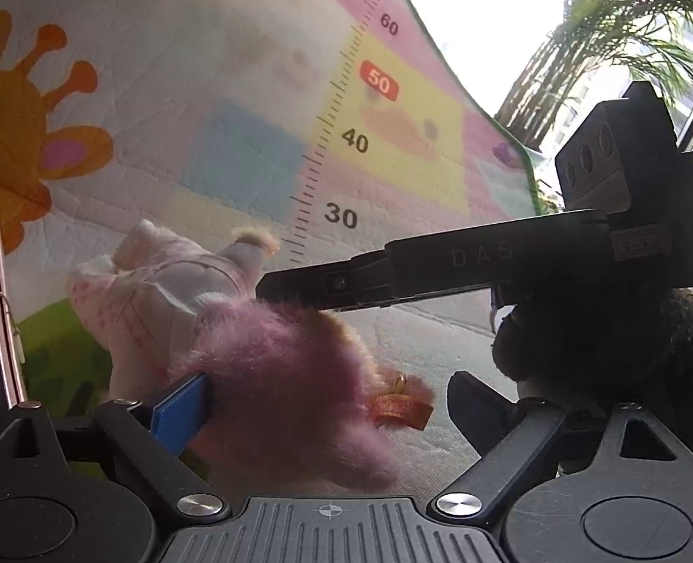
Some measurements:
what is distance between the fluffy pink plush doll seen at [281, 353] and pixel [412, 457]
[centimetres] About 12.5 centimetres.
what is distance between pixel [71, 76] and the black fuzzy glove seen at [610, 347]
[centimetres] About 39.0 centimetres.
what is distance between pixel [677, 78] and pixel [81, 480]
[centimetres] About 216.7 centimetres.
what is distance between pixel [9, 87] and pixel [578, 253]
[centimetres] About 38.4 centimetres.
Tell me if pixel [461, 3] is nearer to the camera than 80 centimetres. Return a boolean. False
